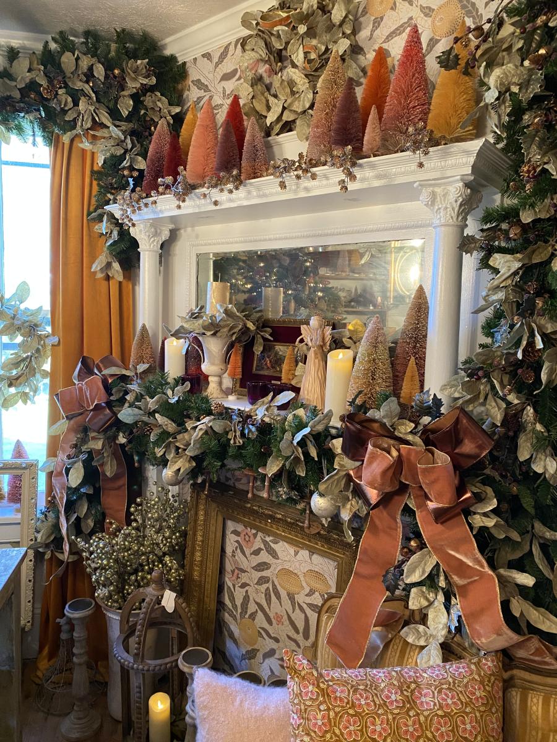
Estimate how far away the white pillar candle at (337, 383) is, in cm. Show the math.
Edges: (341, 349), (335, 425)
True size ≈ 20.3 cm
Size in pixels = √((341 − 335)² + (425 − 349)²) = 76 px
Focal length ≈ 520 px
Distance from the camera = focal length × true size ÷ size in pixels = 520 × 20.3 ÷ 76 = 138.9 cm
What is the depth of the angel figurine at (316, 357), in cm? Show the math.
Edges: (316, 315), (307, 405)
True size ≈ 26.2 cm
Size in pixels = √((316 − 307)² + (405 − 315)²) = 90 px
Distance from the camera = focal length × true size ÷ size in pixels = 520 × 26.2 ÷ 90 = 151.4 cm
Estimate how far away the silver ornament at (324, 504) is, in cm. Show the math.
Edges: (310, 505), (338, 505)
True size ≈ 6.6 cm
Size in pixels = 338 − 310 = 28 px
Distance from the camera = focal length × true size ÷ size in pixels = 520 × 6.6 ÷ 28 = 122.6 cm
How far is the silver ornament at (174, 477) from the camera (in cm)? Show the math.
Edges: (162, 477), (183, 477)
True size ≈ 6.7 cm
Size in pixels = 183 − 162 = 21 px
Distance from the camera = focal length × true size ÷ size in pixels = 520 × 6.7 ÷ 21 = 165.9 cm
